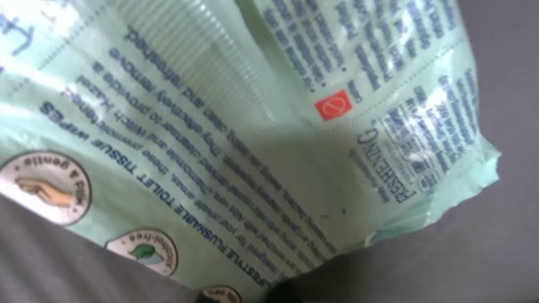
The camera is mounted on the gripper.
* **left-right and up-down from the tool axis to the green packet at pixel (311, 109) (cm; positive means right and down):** 1.7, -5.1
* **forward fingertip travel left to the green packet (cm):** 0.5
